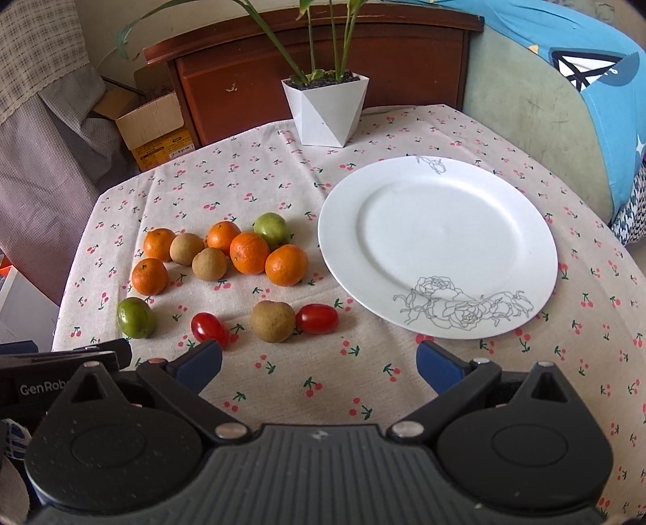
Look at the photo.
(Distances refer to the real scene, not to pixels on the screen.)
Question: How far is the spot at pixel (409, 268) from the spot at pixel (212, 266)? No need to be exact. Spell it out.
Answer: six inches

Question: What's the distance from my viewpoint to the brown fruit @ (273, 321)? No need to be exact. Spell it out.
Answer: seven inches

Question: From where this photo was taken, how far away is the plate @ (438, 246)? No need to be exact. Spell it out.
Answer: nine inches

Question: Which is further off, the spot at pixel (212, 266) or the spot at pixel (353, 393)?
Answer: the spot at pixel (212, 266)

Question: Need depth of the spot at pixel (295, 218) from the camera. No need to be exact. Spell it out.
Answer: eleven inches

